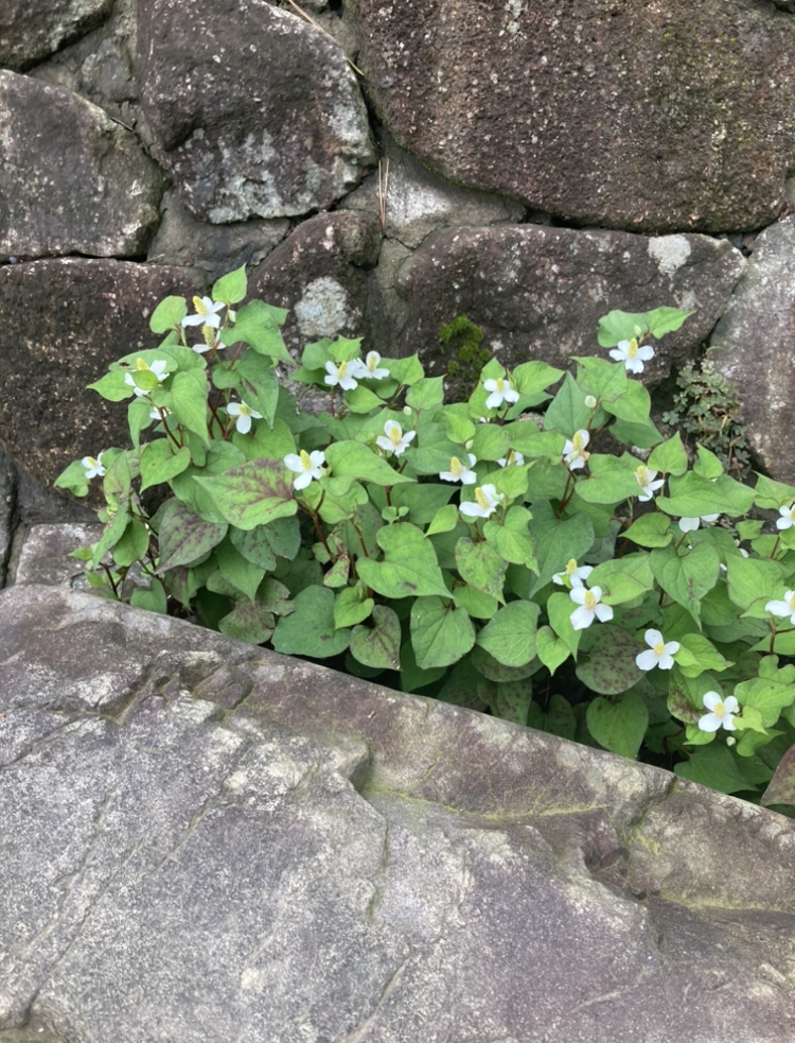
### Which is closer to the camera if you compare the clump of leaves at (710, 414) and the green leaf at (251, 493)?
the green leaf

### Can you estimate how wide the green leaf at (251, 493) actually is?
around 1.9 inches

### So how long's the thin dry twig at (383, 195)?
around 2.5 inches

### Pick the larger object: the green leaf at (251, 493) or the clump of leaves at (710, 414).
the clump of leaves

